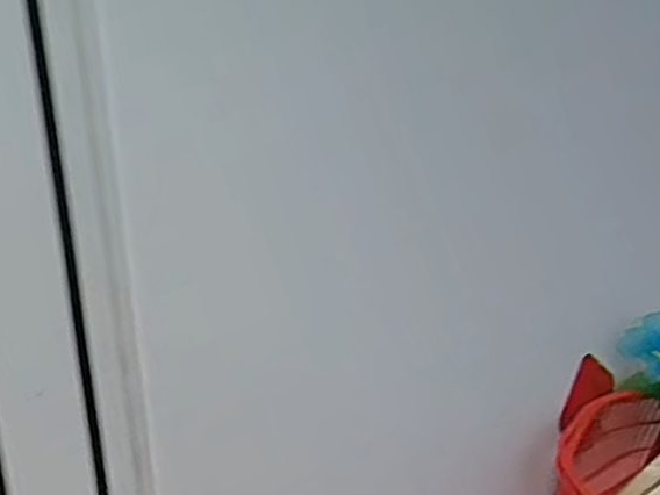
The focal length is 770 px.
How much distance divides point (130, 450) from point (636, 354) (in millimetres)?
380

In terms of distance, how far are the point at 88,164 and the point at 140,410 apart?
97 millimetres

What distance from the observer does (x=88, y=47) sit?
0.268 meters

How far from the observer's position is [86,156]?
27.2 cm

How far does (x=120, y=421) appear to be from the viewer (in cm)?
29.0

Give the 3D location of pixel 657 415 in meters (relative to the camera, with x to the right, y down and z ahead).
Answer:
(0.249, 0.128, 0.581)

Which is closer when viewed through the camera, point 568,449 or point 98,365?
point 98,365

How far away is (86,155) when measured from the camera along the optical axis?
271mm

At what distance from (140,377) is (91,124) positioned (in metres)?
0.098

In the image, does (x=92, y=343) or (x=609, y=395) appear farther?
(x=609, y=395)

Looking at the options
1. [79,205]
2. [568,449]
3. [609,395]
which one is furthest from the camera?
[609,395]

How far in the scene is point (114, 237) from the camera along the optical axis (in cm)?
28.3

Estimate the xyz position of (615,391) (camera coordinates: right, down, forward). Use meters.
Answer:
(0.209, 0.105, 0.561)

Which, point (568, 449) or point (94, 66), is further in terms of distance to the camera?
point (568, 449)

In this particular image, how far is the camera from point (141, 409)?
30.2 cm

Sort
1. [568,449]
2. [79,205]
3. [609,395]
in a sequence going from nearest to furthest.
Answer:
1. [79,205]
2. [568,449]
3. [609,395]

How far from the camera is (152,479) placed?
31.0 centimetres

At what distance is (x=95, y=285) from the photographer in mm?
277

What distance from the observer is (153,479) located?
1.021ft

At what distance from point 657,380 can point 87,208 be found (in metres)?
0.423

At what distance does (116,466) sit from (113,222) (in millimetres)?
92

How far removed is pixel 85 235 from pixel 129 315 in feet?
0.124

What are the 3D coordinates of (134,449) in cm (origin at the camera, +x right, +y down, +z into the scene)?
(-7.5, 7.7, 29.7)
